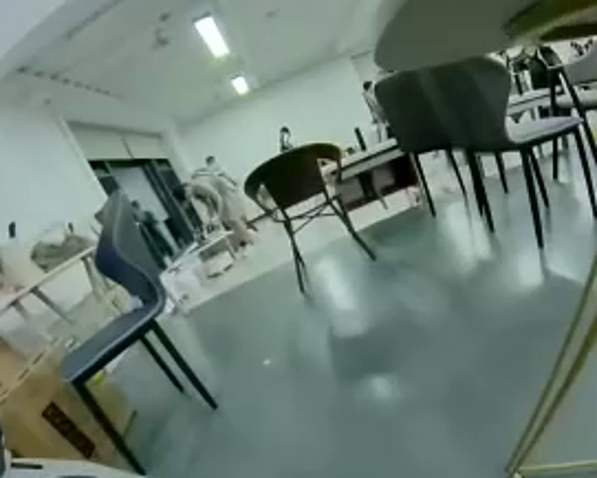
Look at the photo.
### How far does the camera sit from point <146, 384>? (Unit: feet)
5.3

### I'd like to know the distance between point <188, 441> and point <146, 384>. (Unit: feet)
2.5

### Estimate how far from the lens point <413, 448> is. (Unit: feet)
2.0

